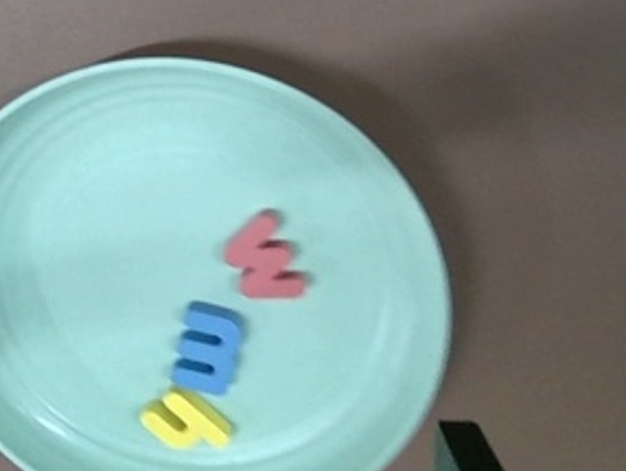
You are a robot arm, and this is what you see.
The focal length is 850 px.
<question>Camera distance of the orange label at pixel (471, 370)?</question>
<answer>No orange label in view.</answer>
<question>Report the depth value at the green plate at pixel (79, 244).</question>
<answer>Approx. 33.1 cm.</answer>
